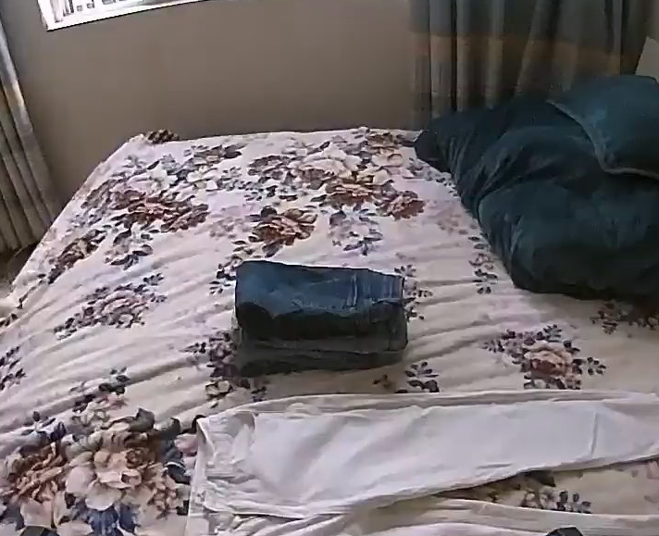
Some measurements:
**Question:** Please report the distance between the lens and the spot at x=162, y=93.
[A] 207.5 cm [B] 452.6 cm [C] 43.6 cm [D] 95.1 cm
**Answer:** [A]

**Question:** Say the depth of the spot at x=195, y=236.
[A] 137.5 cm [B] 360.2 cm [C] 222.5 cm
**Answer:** [A]

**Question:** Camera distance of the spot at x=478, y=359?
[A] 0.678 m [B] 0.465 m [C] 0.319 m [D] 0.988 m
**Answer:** [D]

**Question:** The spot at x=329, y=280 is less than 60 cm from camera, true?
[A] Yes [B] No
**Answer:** [B]

